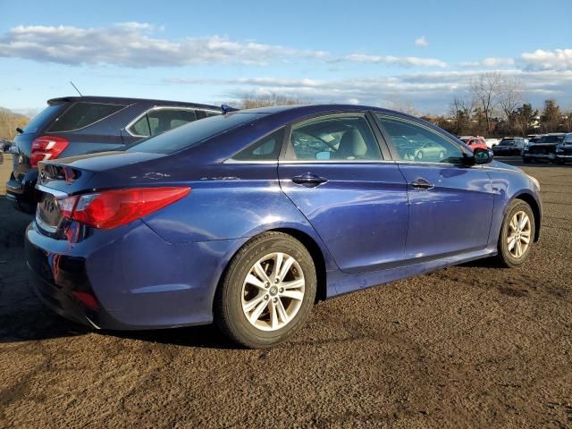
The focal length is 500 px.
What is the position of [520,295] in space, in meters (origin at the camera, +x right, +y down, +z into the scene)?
(2.00, 0.69, 4.25)

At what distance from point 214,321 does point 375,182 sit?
1566 millimetres

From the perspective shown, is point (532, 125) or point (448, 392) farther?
point (532, 125)

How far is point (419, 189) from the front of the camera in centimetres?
397

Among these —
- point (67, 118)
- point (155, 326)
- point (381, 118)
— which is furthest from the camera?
point (67, 118)

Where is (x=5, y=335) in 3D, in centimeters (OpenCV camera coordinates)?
(-188, 81, 334)

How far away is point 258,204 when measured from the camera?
3.07 m

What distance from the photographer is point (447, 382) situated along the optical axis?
9.11 ft

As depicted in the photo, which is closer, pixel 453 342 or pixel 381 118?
pixel 453 342

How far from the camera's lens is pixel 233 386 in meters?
2.73

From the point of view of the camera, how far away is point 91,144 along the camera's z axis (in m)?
5.96

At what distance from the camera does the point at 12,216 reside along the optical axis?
308 inches

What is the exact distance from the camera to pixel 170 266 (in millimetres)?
2803

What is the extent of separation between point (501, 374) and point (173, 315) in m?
1.92

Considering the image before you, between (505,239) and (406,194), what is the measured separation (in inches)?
64.7

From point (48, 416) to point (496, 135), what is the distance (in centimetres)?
7706

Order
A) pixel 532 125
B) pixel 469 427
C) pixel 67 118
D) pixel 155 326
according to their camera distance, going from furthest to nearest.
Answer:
pixel 532 125 > pixel 67 118 > pixel 155 326 > pixel 469 427

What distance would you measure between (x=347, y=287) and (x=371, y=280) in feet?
0.82

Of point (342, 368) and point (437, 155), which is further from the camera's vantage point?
point (437, 155)

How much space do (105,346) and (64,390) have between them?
0.55 metres

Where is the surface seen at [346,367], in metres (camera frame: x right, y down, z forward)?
(0.36, 0.91, 2.95)

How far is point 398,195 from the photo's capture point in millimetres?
3816

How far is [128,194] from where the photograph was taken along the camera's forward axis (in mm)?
2750
